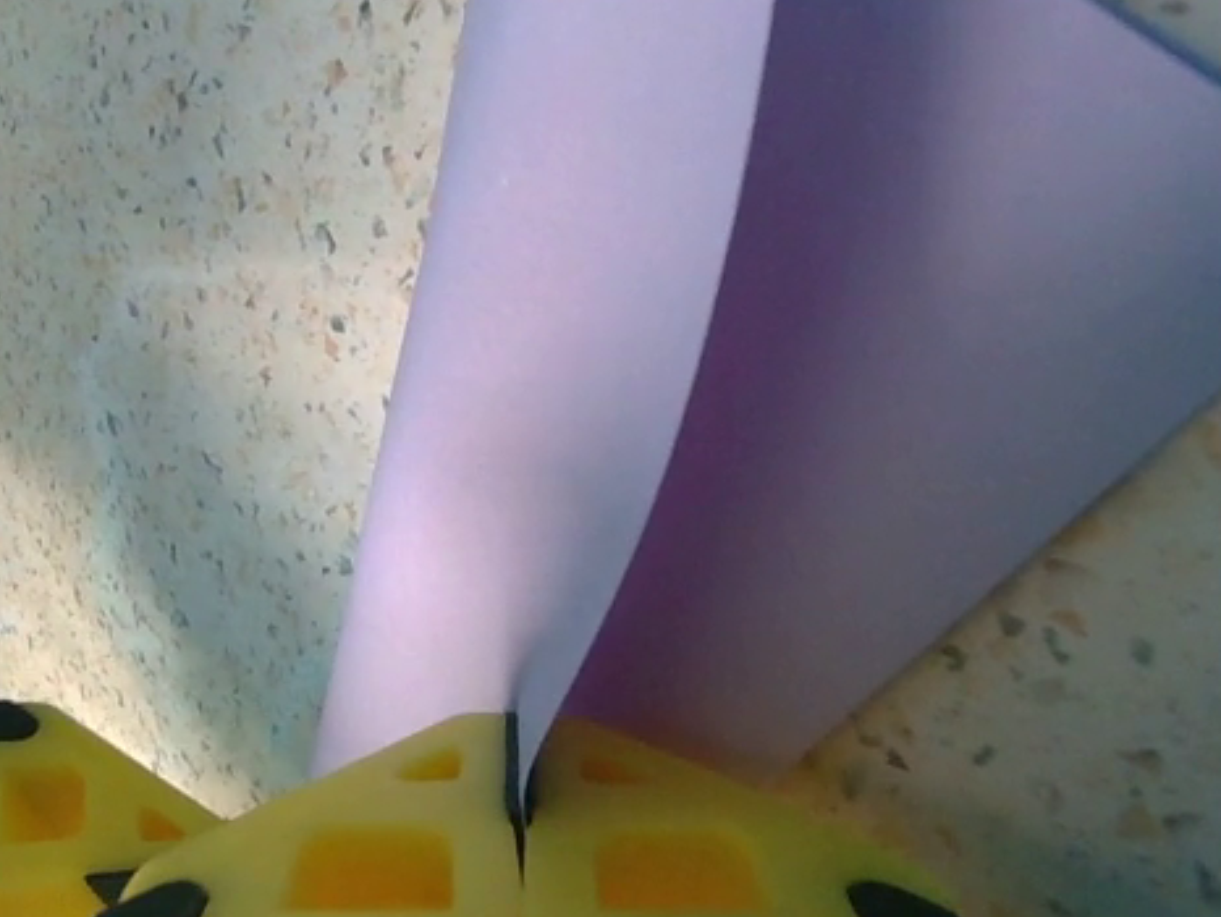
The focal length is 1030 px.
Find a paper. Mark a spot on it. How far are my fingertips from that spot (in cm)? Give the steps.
Where the fingertips would meet: pixel (525, 771), depth ≈ 9.3 cm
Paper: pixel (1020, 237), depth ≈ 6.2 cm
Forward = object depth − fingertip depth = 6.2 − 9.3 = -3.1 cm
Right of the fingertips ≈ 3.0 cm
Down from the fingertips ≈ -4.4 cm
Total distance = √(forward² + right² + down²) = √((-3.1)² + 3.0² + (-4.4)²) = 6.2 cm
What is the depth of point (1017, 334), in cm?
6.3
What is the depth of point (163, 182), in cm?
15.8
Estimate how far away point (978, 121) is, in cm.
6.3
